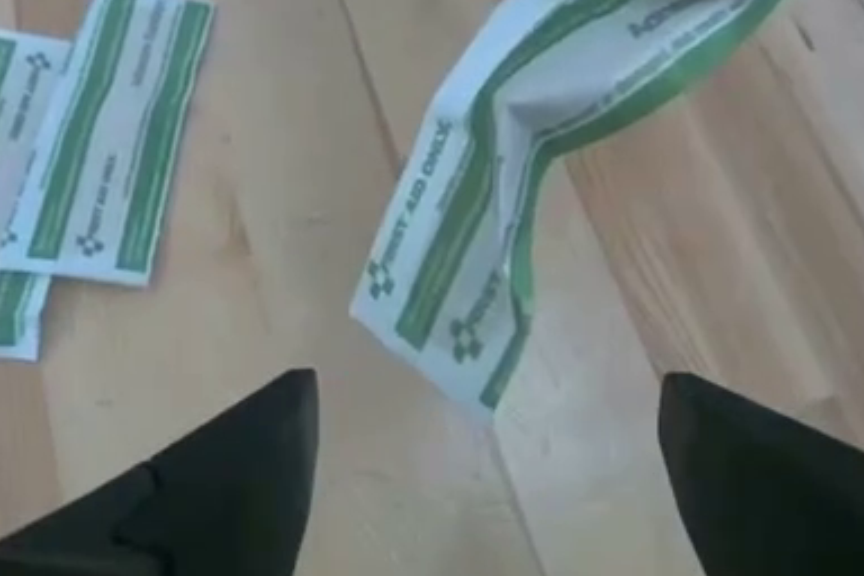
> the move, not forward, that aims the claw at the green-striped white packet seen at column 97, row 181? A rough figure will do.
I'd say 9 centimetres to the left and 1 centimetre up.
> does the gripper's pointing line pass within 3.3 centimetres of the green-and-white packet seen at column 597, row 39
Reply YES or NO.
NO
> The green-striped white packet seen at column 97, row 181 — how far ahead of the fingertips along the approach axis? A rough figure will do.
Close to 9 centimetres.
